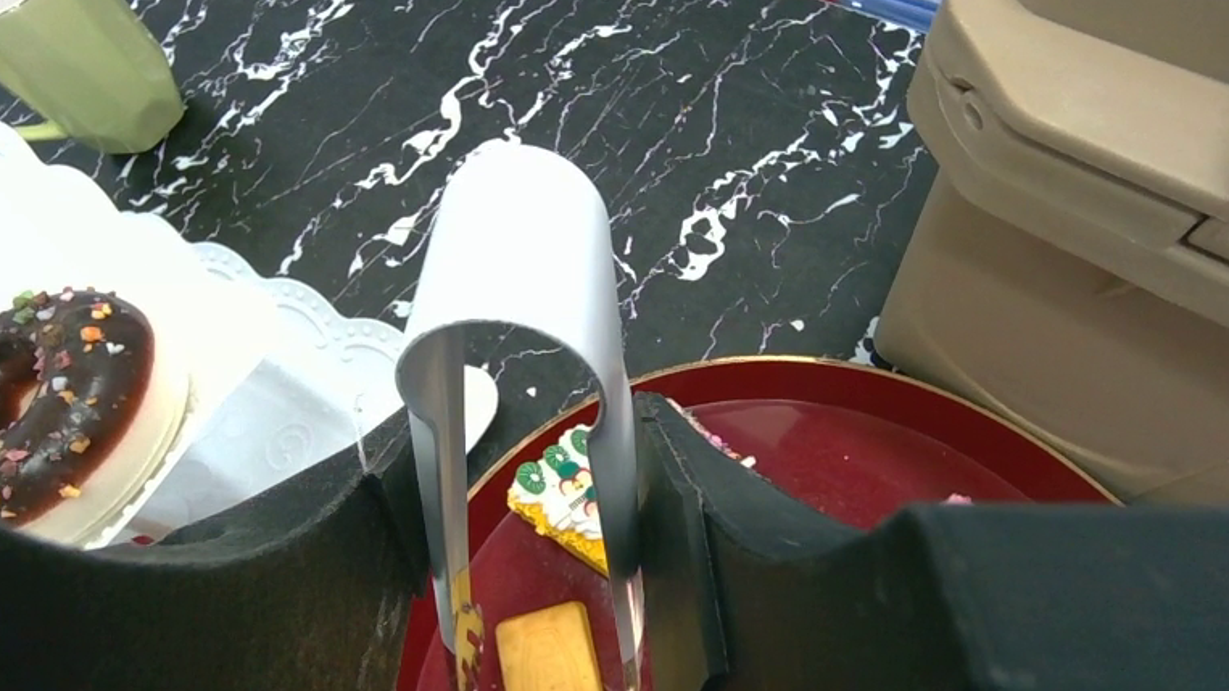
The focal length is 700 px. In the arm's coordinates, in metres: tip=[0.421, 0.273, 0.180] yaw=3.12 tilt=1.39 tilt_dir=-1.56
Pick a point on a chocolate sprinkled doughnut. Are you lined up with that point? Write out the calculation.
Chocolate sprinkled doughnut: at (33, 358)
Where the gripper would land if lowered vertically: (603, 534)
Offset right in the image ≈ -0.132 m
Offset up in the image ≈ 0.022 m
Image right, in the arm's axes = (cos(yaw), sin(yaw)) = (cos(3.12), sin(3.12)) = (-1.000, 0.022)
Image up, in the arm's axes = (-sin(yaw), cos(yaw)) = (-0.022, -1.000)
Move = offset right · image right + offset up · image up = -0.132 · (-1.000, 0.022) + 0.022 · (-0.022, -1.000) = (0.132, -0.025) m
Target = tip + move = (0.421, 0.273) + (0.132, -0.025) = (0.553, 0.248) m
Distance to move = √(0.132² + (-0.025)²) = 0.134 m
Lined up (within 0.02 m)? 0.134 ≥ 0.02, so no
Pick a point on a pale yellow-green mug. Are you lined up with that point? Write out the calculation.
Pale yellow-green mug: at (23, 10)
Where the gripper would land if lowered vertically: (603, 534)
Offset right in the image ≈ -0.265 m
Offset up in the image ≈ 0.241 m
Image right, in the arm's axes = (cos(yaw), sin(yaw)) = (cos(3.12), sin(3.12)) = (-1.000, 0.022)
Image up, in the arm's axes = (-sin(yaw), cos(yaw)) = (-0.022, -1.000)
Move = offset right · image right + offset up · image up = -0.265 · (-1.000, 0.022) + 0.241 · (-0.022, -1.000) = (0.260, -0.247) m
Target = tip + move = (0.421, 0.273) + (0.260, -0.247) = (0.681, 0.026) m
Distance to move = √(0.260² + (-0.247)²) = 0.359 m
Lined up (within 0.02 m)? 0.359 ≥ 0.02, so no
